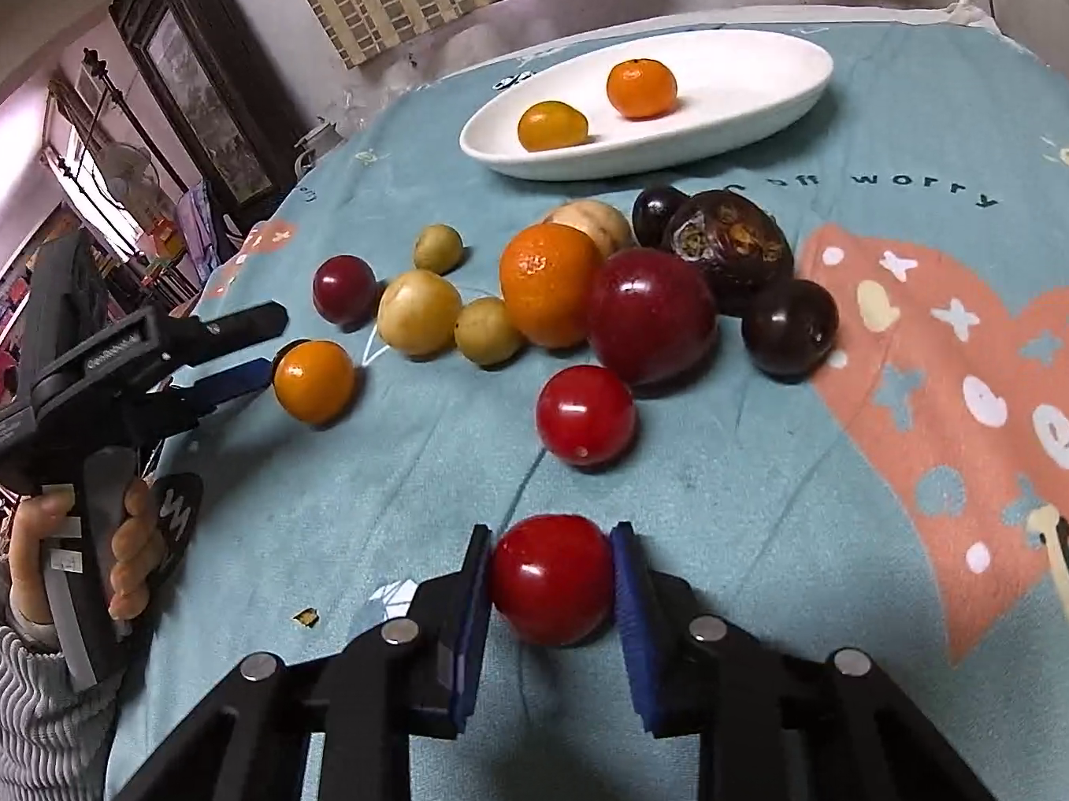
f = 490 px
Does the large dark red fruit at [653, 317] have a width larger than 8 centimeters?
No
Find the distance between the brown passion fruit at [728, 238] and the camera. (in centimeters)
Close to 14.4 centimeters.
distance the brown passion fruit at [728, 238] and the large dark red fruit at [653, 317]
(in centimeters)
Close to 4.5 centimeters.
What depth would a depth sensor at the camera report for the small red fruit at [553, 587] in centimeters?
The depth is 10.3 centimeters.
